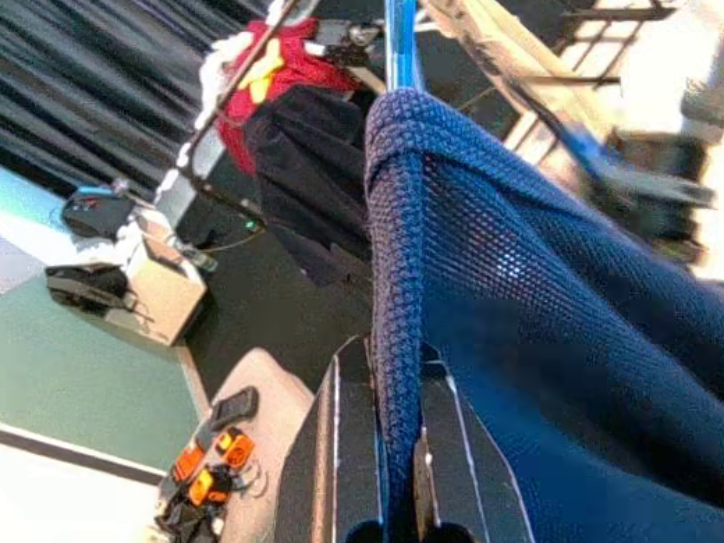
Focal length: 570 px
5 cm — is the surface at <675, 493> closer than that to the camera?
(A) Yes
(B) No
B
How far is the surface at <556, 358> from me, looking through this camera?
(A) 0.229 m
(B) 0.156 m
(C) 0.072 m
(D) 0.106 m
D
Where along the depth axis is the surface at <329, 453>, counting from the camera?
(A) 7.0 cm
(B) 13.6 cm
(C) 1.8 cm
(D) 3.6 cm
A
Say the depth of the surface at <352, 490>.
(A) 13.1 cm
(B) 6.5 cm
B
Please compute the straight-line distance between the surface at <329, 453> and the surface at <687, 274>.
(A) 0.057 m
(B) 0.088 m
B
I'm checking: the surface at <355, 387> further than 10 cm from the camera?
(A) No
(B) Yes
A
